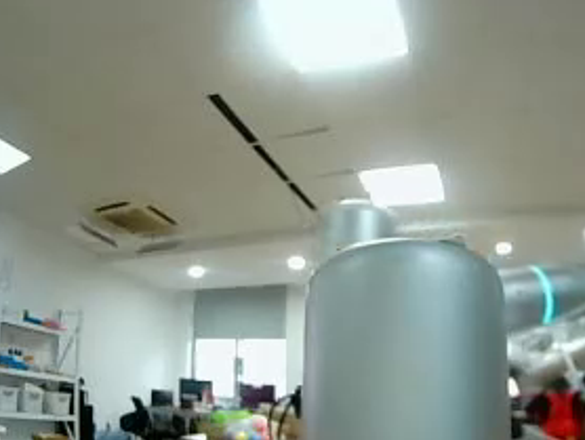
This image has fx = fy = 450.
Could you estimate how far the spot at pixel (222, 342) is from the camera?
5.83 metres.

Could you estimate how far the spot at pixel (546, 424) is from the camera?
3.41 metres.

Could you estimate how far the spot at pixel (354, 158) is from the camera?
3.24 metres.

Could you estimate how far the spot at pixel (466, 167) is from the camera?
3.18 metres.

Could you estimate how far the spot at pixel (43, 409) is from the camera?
3.87 metres.

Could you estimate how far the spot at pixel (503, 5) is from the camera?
1.77 metres.

